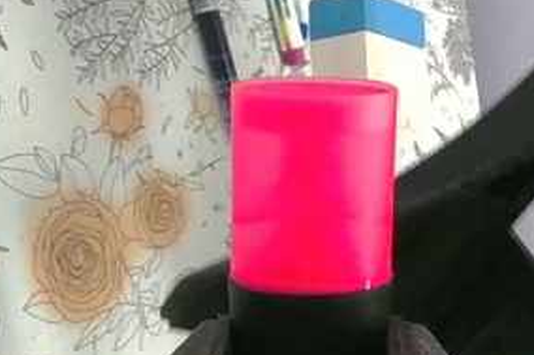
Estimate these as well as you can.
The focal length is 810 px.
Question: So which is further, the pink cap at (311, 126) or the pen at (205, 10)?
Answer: the pen

